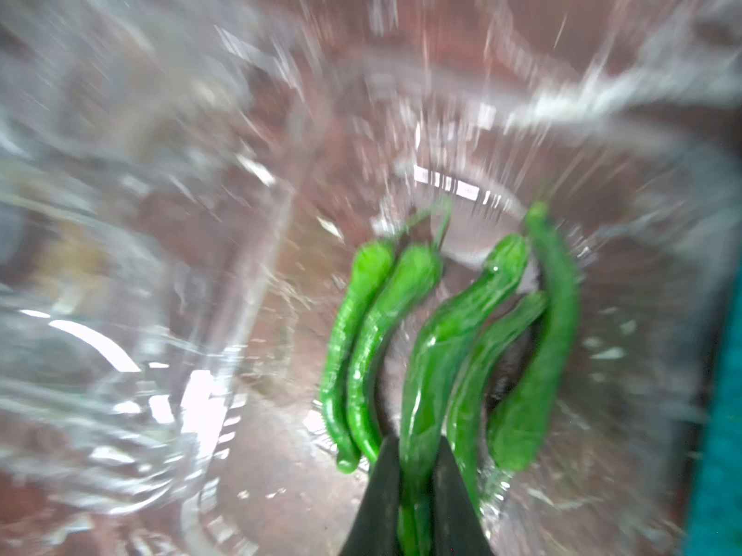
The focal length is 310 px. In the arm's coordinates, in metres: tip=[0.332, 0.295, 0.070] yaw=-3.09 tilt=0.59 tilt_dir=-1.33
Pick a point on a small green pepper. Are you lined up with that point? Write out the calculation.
Small green pepper: at (463, 420)
Going straight down, the gripper lands at: (415, 452)
Gap right in the picture ~ 0.015 m
Gap up in the picture ~ -0.001 m
Picture right, in the arm's axes = (cos(yaw), sin(yaw)) = (cos(-3.09), sin(-3.09)) = (-0.999, -0.052)
Picture up, in the arm's axes = (-sin(yaw), cos(yaw)) = (0.052, -0.999)
Move = gap right * picture right + gap up * picture up = 0.015 * (-0.999, -0.052) + (-0.001) * (0.052, -0.999) = (-0.015, 0.000) m
Goal = tip + move = (0.332, 0.295) + (-0.015, 0.000) = (0.317, 0.295) m
Distance to move = sqrt((-0.015)**2 + 0.000**2) = 0.015 m
Lined up (within 0.02 m)? 0.015 < 0.02, so yes
